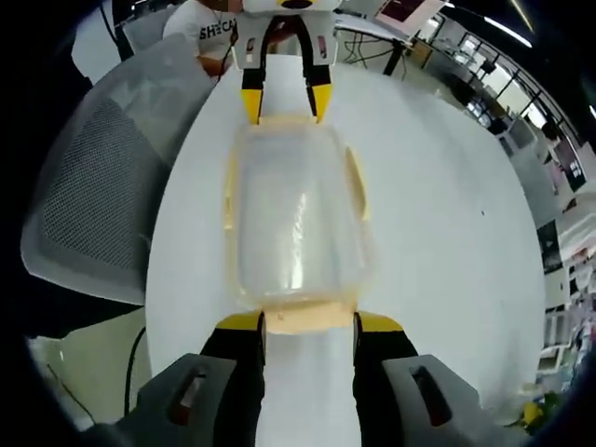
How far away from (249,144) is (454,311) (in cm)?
40.5

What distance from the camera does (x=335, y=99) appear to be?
1.135ft

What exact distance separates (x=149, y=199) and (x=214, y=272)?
0.160 metres

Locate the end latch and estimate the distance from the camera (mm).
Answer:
(307, 318), 121 mm

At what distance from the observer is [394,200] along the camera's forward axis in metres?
0.269

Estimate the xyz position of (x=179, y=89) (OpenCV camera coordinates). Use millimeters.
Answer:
(-240, -260, 249)

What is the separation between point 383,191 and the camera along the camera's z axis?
271 millimetres

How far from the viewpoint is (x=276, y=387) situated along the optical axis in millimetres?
159

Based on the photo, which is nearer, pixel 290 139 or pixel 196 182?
pixel 196 182

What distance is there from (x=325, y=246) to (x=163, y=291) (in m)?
0.198

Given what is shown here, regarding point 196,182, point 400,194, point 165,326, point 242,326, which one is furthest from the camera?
point 400,194

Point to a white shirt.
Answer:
(209, 33)

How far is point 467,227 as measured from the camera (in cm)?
28.4

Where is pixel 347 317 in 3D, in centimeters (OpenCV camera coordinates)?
(2.9, 6.3, 12.4)

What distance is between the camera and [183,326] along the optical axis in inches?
6.59

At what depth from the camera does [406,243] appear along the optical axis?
24.7 cm

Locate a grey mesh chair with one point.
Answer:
(93, 205)

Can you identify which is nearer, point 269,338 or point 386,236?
point 269,338

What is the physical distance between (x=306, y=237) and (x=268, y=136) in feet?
0.558

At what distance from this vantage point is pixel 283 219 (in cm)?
22.4
